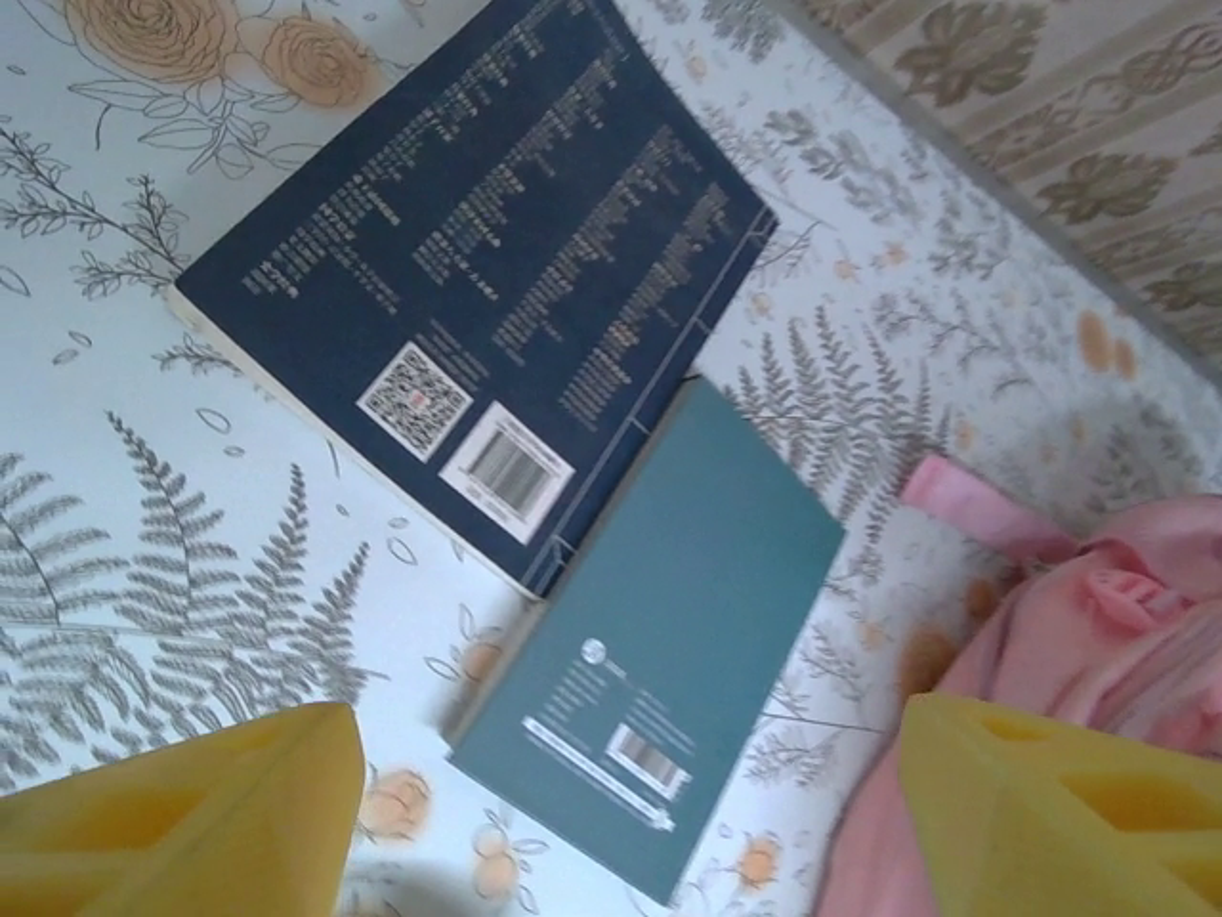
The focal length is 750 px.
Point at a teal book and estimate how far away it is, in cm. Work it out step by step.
Location: (659, 671)
Edge pixels: (554, 832), (788, 467)
Apparent span = √((788 - 554)² + (832 - 467)²) = 434 px
True span ≈ 14.8 cm
Distance = focal length × true span / apparent span = 750 × 14.8 / 434 = 25.6 cm
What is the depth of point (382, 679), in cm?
20.5
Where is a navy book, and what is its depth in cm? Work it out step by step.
Location: (470, 287)
Edge pixels: (363, 114), (661, 412)
Apparent span = √((661 - 363)² + (412 - 114)²) = 421 px
True span ≈ 12.8 cm
Distance = focal length × true span / apparent span = 750 × 12.8 / 421 = 22.8 cm
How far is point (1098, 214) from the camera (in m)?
0.47
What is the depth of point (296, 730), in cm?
8.1
